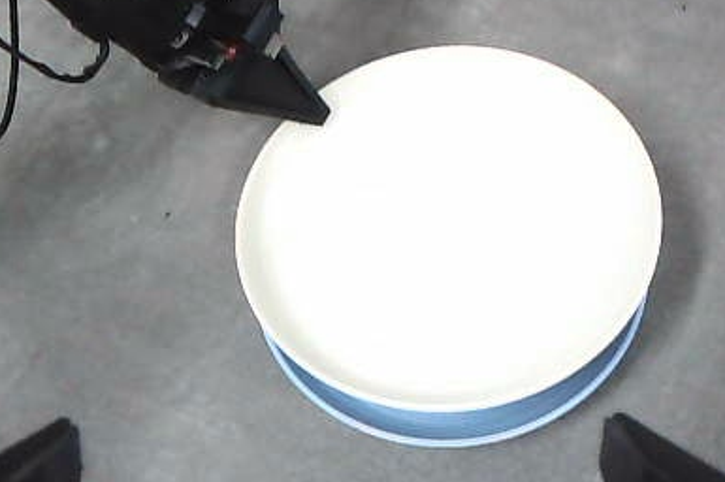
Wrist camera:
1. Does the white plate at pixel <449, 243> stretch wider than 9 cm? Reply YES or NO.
YES.
